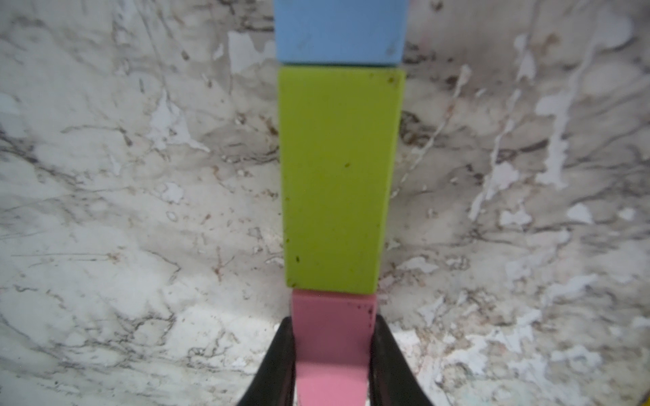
camera-nearest of the surface at (83, 340) and the surface at (156, 215): The surface at (156, 215)
the surface at (238, 115) z distance from camera: 3 inches
larger camera distance the surface at (109, 221) or the surface at (140, 42): The surface at (109, 221)
depth reading for the surface at (119, 63): 3 inches
the surface at (119, 103) camera distance: 3 inches
